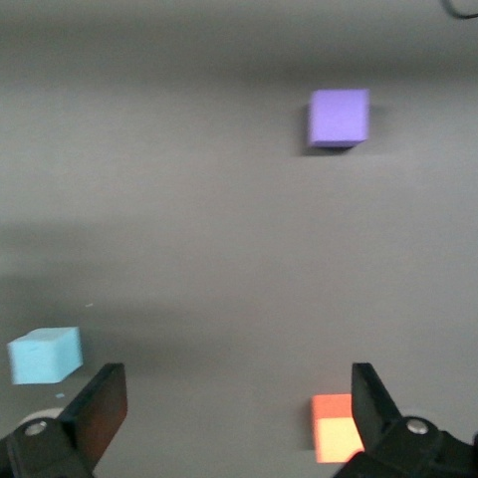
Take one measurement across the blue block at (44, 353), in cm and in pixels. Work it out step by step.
Actual span ≈ 7.7 cm
Opposite edges: (42, 329), (48, 382)
Span in the image = √((48 − 42)² + (382 − 329)²) = 53 px
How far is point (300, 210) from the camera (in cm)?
53.3
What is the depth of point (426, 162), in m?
0.519
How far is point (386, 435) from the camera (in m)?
0.104
